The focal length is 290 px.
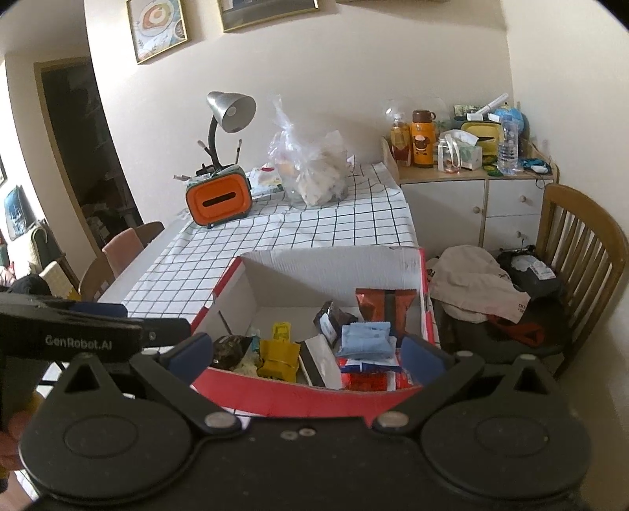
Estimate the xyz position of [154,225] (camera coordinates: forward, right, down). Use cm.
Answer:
(100.7, -59.5, -16.1)

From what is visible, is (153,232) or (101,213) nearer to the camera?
(153,232)

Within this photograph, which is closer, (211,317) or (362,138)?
(211,317)

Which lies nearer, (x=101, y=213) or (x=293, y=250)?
(x=293, y=250)

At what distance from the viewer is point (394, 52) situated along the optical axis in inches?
32.98

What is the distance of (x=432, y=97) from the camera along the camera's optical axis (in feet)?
2.930

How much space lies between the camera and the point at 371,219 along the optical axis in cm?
68.7

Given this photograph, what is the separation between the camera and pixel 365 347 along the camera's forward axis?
0.958 ft

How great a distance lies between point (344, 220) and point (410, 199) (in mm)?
267

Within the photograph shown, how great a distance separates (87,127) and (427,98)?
3.456 m

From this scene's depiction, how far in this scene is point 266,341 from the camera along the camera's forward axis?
1.227 feet

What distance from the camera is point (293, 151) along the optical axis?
0.665 m

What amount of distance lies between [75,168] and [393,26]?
3336mm

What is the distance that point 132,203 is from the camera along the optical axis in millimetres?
2913

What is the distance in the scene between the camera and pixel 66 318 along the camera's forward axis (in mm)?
101

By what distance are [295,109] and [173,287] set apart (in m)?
0.814

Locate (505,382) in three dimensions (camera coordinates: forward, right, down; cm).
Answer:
(6.2, 5.4, 3.1)
